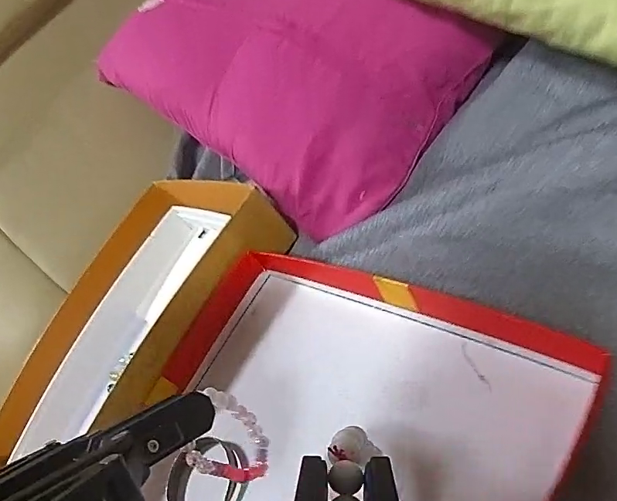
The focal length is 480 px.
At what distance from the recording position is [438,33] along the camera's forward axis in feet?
1.17

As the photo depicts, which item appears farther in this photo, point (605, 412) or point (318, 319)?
point (318, 319)

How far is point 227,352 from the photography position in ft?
1.11

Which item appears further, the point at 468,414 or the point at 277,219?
the point at 277,219

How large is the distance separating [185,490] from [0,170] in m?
0.47

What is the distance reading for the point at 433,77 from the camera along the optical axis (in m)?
0.36

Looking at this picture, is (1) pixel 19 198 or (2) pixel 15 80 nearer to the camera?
(1) pixel 19 198

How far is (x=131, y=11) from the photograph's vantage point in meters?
0.64

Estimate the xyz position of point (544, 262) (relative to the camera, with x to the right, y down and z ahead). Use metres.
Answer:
(0.132, 0.002, 0.245)

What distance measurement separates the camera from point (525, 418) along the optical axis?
7.45 inches

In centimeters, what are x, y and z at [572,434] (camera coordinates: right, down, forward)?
(11.4, 7.5, 17.1)

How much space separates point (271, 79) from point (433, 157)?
0.14m

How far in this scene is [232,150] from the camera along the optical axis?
0.40 metres

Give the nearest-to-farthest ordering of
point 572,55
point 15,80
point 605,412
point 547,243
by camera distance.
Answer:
1. point 605,412
2. point 547,243
3. point 572,55
4. point 15,80

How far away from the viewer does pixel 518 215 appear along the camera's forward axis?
277mm

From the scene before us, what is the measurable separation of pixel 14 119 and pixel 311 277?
1.655 ft

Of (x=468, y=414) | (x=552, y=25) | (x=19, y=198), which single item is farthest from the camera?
(x=19, y=198)

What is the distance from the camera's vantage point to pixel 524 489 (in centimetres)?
16.8

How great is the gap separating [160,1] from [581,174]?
434 mm

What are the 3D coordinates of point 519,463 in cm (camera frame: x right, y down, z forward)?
(9.2, 9.0, 17.6)

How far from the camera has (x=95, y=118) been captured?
53.6 cm

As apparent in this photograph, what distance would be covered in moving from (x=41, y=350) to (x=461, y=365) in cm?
41.3

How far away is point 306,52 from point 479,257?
219 mm
